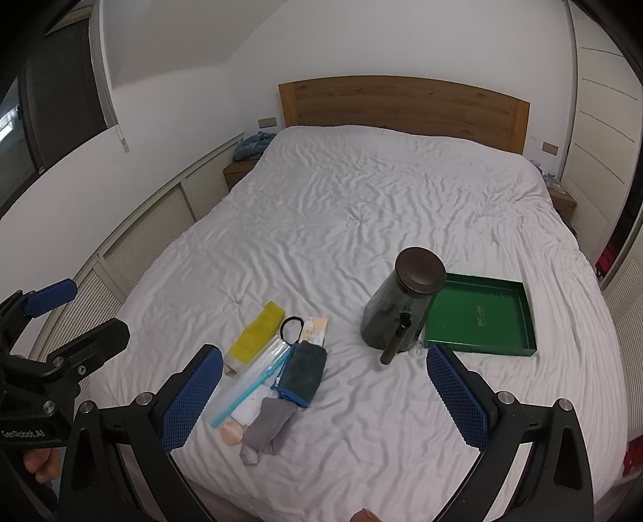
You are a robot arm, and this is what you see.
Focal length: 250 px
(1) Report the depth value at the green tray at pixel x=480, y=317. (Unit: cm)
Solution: ~48.1cm
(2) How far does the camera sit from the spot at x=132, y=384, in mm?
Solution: ~440mm
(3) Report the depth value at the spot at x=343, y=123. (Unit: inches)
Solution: ~58.6in
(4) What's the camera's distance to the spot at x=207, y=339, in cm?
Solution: ~53.5cm
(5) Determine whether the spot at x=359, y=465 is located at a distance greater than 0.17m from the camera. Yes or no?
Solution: Yes
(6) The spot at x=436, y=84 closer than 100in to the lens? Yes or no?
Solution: Yes
